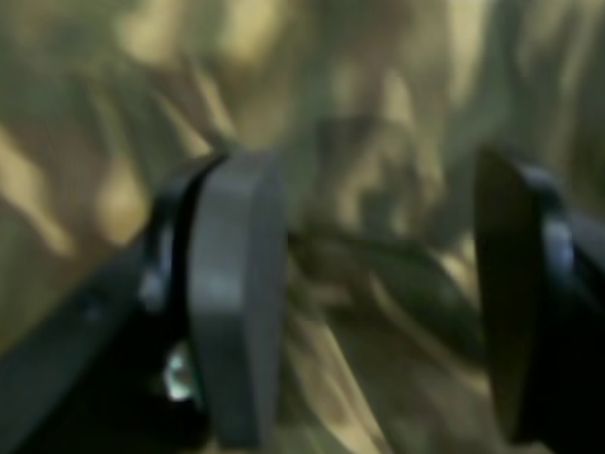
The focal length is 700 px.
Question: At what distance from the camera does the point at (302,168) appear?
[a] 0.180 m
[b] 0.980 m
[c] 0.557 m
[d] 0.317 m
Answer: [a] 0.180 m

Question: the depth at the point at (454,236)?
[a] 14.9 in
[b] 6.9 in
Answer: [b] 6.9 in

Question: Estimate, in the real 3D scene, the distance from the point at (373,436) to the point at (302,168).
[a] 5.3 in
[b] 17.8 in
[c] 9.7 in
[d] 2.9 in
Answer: [d] 2.9 in

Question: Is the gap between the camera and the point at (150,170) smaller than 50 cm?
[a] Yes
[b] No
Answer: [a] Yes

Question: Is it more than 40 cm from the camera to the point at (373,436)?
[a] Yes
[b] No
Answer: [b] No

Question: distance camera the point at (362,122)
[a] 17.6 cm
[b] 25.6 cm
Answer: [a] 17.6 cm

